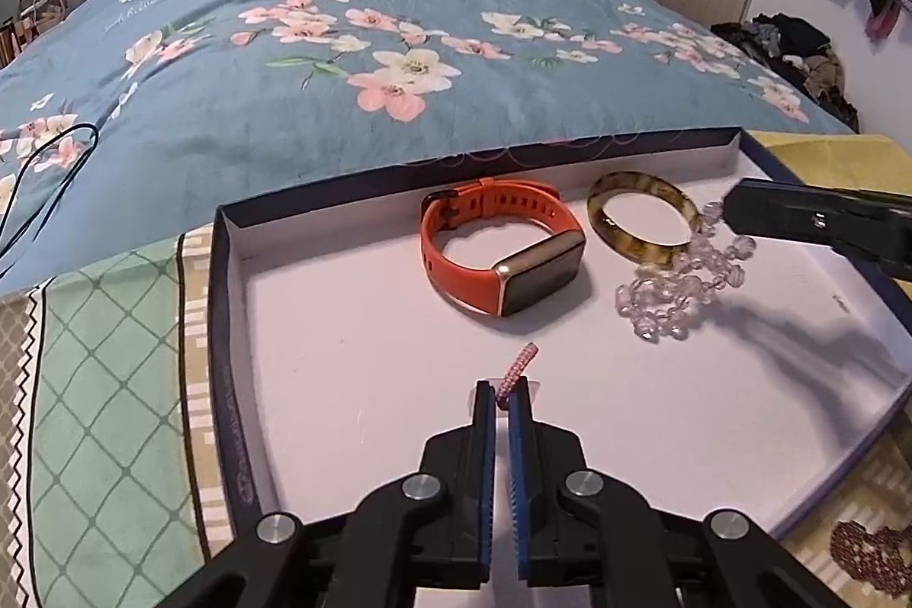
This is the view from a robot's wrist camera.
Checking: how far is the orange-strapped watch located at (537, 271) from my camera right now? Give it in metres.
0.17 metres
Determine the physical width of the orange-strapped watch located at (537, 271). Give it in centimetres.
7 centimetres
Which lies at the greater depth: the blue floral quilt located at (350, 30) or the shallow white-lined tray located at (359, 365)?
The blue floral quilt
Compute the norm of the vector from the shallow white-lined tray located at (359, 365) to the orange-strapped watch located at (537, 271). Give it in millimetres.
72 millimetres
